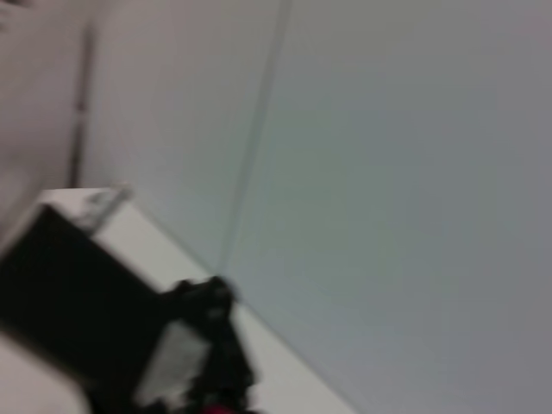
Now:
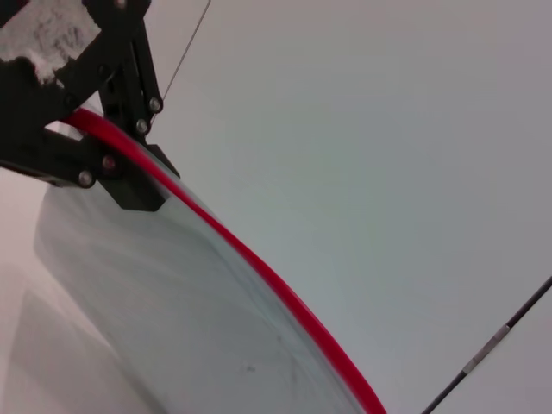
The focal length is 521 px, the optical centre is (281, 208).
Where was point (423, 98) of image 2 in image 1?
[501, 205]
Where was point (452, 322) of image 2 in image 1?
out of view
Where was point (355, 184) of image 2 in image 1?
[452, 294]
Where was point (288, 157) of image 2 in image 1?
[379, 273]
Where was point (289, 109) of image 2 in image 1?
[371, 227]
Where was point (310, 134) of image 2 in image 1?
[396, 250]
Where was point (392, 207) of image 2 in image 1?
[495, 315]
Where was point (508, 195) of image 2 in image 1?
out of view
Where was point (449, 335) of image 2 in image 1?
out of view
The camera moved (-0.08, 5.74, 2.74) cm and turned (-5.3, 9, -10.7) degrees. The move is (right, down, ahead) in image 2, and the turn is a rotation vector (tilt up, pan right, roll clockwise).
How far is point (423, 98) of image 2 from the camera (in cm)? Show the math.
In image 1: (501, 205)
Lens distortion: small
With the camera's turn undone = (501, 205) rotated by (5.3, -9, 10.7) degrees = (412, 190)
Disparity in y = 190 - 98 = 92 px
Pixels from centre = 190 - 208 = -18 px
Depth = (focal length · move down - pixels from centre · move ahead) / disparity = (521 · 5.74 - (-18) · 2.74) / 92 = (2990.54 - (-49.32)) / 92 = 3039.86 / 92 = 33.0 cm
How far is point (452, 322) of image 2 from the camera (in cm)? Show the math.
In image 1: out of view, so can't triangulate
Depth ≈ 31.8 cm
